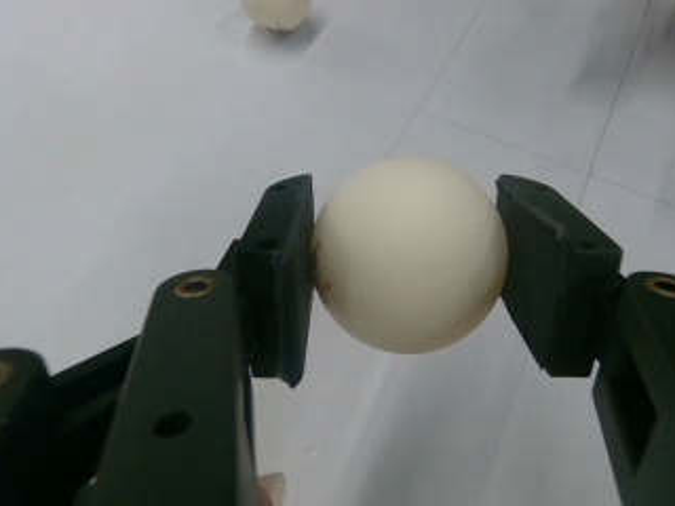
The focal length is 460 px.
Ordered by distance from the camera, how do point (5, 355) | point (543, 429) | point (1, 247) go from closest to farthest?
1. point (5, 355)
2. point (543, 429)
3. point (1, 247)

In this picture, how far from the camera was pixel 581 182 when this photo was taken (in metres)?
0.211

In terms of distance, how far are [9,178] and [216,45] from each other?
0.421 ft

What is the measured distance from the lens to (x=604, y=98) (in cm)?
23.8

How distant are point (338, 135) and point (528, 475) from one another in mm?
172

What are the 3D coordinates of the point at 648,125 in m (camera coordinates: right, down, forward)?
(0.164, -0.067, 0.226)

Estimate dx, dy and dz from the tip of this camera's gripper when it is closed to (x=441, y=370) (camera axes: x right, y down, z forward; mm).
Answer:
(26, 49, 65)

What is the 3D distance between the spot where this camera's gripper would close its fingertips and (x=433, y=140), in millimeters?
137

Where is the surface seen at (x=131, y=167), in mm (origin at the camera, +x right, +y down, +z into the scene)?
(-99, -41, 230)

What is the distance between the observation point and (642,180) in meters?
0.209

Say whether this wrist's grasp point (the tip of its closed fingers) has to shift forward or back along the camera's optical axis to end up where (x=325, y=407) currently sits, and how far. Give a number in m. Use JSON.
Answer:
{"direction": "forward", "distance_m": 0.061}

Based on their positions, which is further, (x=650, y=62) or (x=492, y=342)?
(x=650, y=62)

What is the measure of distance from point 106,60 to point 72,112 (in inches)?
1.66

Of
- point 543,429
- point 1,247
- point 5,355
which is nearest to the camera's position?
point 5,355

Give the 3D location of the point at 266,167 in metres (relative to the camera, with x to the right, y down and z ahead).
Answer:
(-0.034, -0.041, 0.225)

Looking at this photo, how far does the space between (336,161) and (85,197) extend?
11.8 cm

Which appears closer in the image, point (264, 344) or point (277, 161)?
point (264, 344)

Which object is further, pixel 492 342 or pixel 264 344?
pixel 492 342

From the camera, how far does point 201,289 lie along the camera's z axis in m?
0.080

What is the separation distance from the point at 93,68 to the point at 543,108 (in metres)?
0.250

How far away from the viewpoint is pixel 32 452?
0.195ft

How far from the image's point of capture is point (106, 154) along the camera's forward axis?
23.5 cm

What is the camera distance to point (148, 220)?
21.4cm

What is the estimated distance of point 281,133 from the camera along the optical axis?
236 millimetres

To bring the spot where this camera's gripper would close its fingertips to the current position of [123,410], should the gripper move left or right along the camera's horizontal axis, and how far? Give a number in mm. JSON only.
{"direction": "left", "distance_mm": 38}

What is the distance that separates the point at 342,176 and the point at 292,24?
0.105 m

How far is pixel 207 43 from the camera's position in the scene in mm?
274
